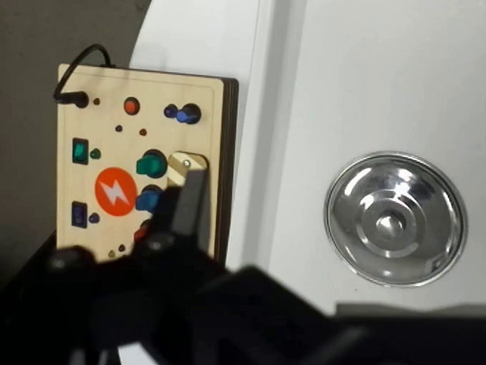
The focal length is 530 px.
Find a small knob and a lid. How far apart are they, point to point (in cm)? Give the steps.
Small knob: pixel (189, 114), depth ≈ 37.7 cm
Lid: pixel (393, 203), depth ≈ 36.1 cm
Gap across the image ≈ 15.4 cm
Depth gap = 37.7 − 36.1 = 1.6 cm
Total distance = √(gap across the image² + depth gap²) = √(15.4² + 1.6²) = 15.5 cm
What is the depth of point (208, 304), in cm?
9.2
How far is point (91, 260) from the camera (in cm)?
11.1
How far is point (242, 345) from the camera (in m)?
0.087
